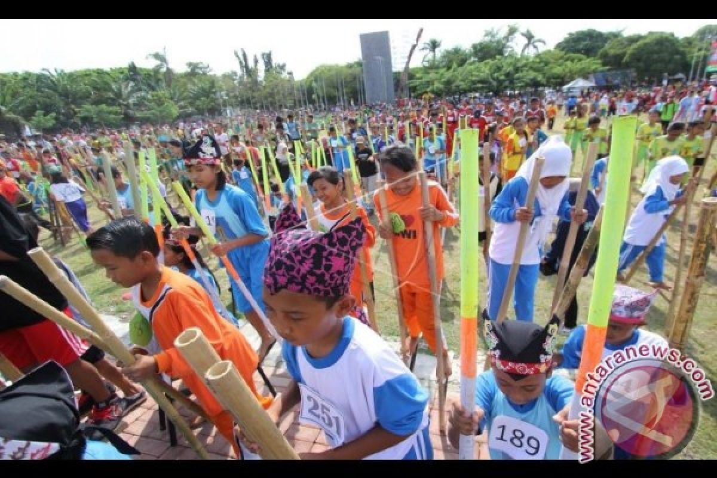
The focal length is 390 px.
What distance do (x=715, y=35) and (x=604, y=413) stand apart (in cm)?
4503

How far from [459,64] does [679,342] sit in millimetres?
66304

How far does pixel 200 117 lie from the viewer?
52.2m

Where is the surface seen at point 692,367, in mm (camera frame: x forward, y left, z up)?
(1007, -856, -330)

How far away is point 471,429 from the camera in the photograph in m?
1.28

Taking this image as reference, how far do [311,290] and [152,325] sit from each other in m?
1.39

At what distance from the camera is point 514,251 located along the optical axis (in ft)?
10.9

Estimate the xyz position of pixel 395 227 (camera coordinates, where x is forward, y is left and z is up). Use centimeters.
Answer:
(324, -31, 9)

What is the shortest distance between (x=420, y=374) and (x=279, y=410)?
6.78ft

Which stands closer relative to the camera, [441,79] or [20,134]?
[20,134]

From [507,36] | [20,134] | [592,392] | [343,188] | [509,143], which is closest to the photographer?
[592,392]

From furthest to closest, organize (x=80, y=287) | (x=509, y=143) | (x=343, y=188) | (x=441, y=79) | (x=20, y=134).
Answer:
(x=441, y=79) > (x=20, y=134) > (x=509, y=143) > (x=343, y=188) > (x=80, y=287)

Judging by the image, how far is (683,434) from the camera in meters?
1.13

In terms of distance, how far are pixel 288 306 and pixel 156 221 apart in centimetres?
249

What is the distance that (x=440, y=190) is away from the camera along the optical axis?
10.5ft

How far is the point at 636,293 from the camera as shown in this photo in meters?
2.20

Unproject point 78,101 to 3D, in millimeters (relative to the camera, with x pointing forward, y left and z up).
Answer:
(47375, 33797, 16556)

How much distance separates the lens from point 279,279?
56.2 inches

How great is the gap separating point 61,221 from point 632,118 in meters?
12.3

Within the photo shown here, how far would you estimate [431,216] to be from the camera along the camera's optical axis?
270cm

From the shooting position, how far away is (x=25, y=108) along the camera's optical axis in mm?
43562

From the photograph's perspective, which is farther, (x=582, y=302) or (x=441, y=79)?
(x=441, y=79)

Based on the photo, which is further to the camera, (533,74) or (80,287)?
(533,74)
